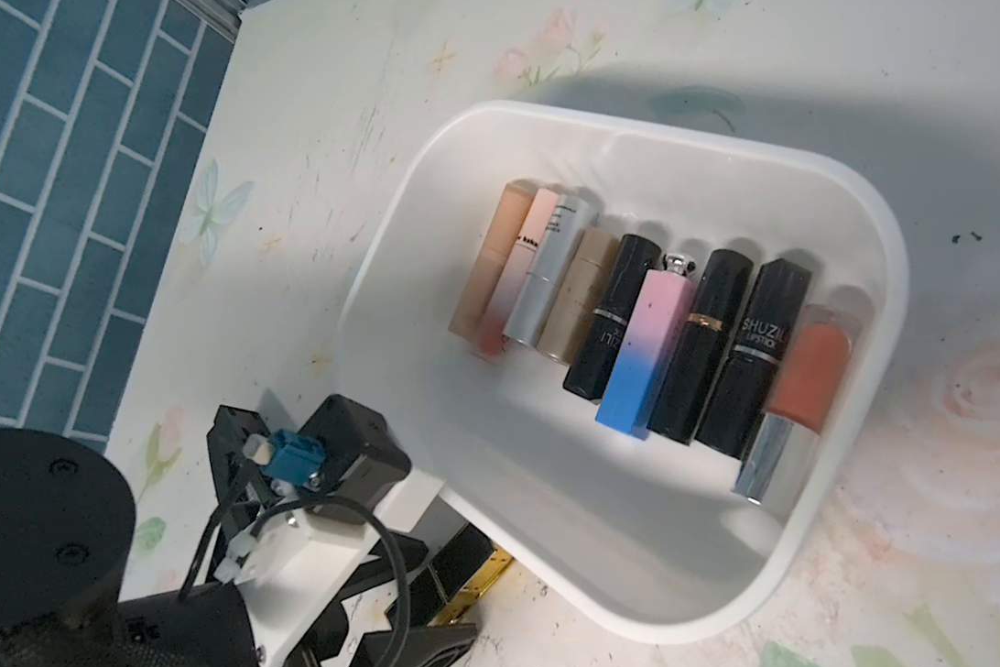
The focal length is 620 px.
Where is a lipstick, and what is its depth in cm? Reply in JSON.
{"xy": [658, 317], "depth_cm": 27.9}
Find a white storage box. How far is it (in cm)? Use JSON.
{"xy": [622, 519], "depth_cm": 28.5}
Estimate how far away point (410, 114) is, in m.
0.452
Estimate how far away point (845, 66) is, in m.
0.280
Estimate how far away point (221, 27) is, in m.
0.693
